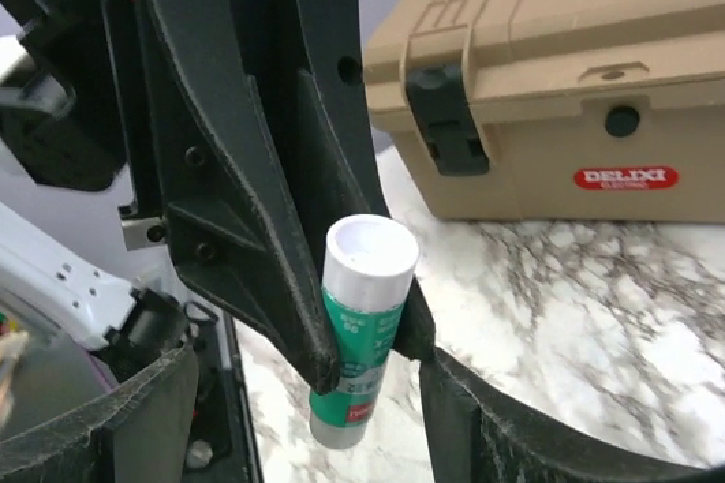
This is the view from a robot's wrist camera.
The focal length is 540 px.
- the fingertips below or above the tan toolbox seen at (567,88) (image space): Below.
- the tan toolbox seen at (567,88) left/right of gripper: Right.
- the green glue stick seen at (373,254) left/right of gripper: Right.
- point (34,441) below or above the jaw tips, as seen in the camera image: Below.
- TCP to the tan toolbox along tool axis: 10.5 inches.
